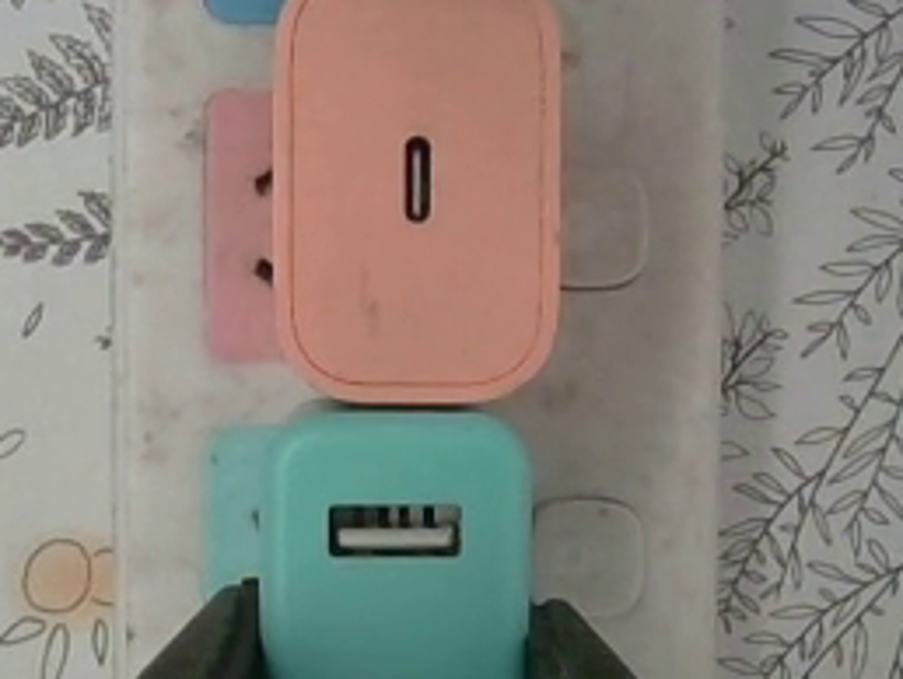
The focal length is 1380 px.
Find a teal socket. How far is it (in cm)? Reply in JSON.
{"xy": [393, 516], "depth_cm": 13.1}
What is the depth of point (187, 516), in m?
0.173
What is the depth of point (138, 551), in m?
0.173
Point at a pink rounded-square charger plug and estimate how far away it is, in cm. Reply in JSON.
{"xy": [418, 68], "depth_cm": 13.0}
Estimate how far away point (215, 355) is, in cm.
17.2
